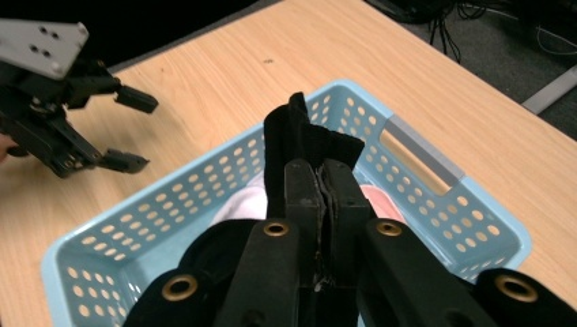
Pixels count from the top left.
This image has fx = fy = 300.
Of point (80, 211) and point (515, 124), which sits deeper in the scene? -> point (515, 124)
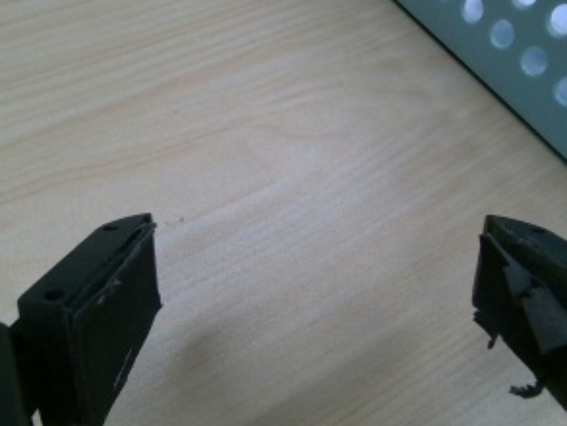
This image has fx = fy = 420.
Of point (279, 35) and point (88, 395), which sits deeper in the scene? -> point (279, 35)
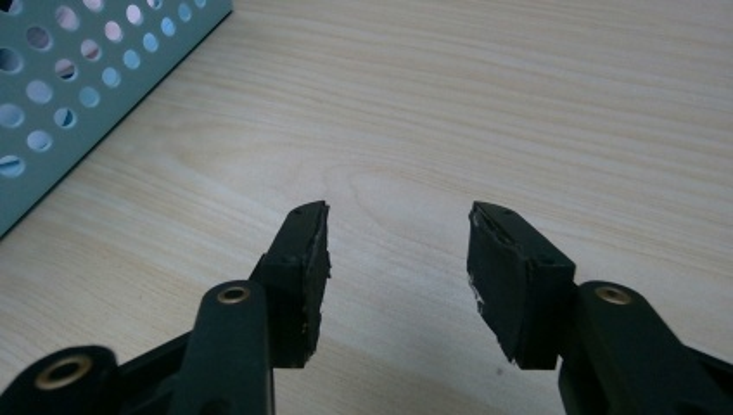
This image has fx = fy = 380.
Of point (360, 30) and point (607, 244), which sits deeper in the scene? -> point (360, 30)
